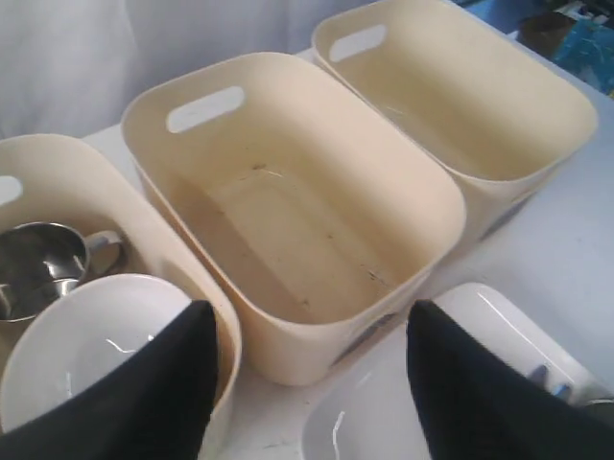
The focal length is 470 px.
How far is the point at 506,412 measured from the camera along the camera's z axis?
70 millimetres

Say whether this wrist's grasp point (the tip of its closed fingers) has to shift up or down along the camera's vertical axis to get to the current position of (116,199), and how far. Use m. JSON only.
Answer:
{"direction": "up", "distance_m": 0.038}

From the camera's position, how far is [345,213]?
0.474 m

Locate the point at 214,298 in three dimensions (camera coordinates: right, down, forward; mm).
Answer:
(-55, 54, 283)

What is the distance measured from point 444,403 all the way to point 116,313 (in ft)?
0.849

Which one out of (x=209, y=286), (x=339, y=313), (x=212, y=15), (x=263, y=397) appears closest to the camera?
(x=209, y=286)

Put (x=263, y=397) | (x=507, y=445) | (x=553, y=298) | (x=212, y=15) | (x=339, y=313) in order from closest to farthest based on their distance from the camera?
(x=507, y=445) < (x=263, y=397) < (x=339, y=313) < (x=553, y=298) < (x=212, y=15)

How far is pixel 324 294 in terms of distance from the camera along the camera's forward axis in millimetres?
435

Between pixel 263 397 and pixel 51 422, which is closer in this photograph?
pixel 51 422

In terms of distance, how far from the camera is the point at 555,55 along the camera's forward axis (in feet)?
5.052

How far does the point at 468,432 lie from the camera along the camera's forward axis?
7.9cm

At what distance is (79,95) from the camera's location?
572 millimetres

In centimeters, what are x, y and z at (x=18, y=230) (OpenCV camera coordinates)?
(-22.2, 1.7, 36.7)

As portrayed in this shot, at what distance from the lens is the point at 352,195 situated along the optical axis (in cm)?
45.2

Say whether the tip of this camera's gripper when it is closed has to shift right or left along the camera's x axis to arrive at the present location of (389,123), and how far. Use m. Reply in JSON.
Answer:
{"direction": "right", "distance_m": 0.065}

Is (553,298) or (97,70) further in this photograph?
(97,70)

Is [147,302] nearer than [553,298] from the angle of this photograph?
Yes

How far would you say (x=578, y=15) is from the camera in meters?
1.555

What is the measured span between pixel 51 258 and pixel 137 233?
0.075 metres

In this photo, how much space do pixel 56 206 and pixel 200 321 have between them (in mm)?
340

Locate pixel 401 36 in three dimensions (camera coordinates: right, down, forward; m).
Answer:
(0.107, -0.194, 0.537)

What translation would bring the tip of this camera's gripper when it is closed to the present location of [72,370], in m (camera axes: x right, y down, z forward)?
(-0.142, 0.066, 0.167)

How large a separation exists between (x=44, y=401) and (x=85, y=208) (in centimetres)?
16.8

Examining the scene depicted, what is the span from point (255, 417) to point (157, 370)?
1.049 feet

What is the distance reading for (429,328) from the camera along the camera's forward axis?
0.100 metres

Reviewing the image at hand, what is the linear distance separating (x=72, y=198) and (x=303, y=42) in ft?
1.543

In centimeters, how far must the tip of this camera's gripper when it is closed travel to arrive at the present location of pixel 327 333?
15.9
